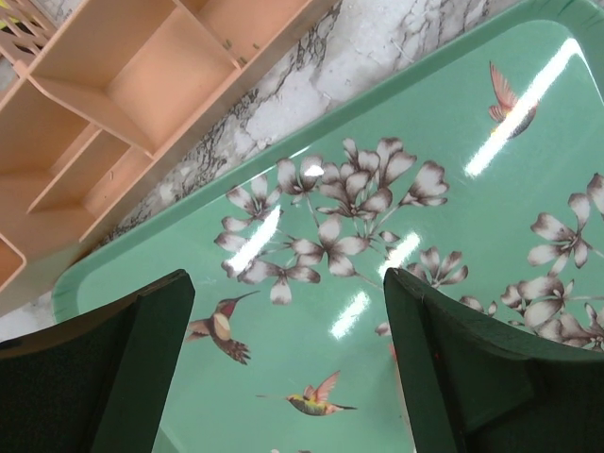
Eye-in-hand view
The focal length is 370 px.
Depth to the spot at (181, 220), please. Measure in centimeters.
I'd say 28.5 cm.
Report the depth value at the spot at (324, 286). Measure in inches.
Its depth is about 11.3 in.
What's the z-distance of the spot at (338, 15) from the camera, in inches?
Looks like 9.8 in.
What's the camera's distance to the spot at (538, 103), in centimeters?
The spot at (538, 103) sits about 24.7 cm away.
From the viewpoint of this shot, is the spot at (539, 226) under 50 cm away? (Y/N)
Y
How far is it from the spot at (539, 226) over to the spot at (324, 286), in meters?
~0.163 m
